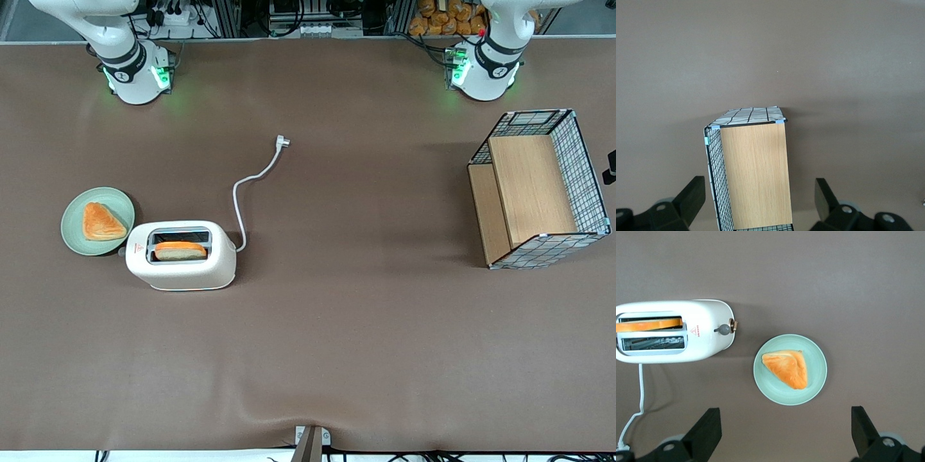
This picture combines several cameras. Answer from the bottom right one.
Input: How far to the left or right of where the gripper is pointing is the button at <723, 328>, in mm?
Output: left: 161 mm
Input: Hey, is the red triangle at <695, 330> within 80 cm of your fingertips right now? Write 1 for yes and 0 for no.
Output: 1
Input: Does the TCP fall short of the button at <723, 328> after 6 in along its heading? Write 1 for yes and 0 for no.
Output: 1
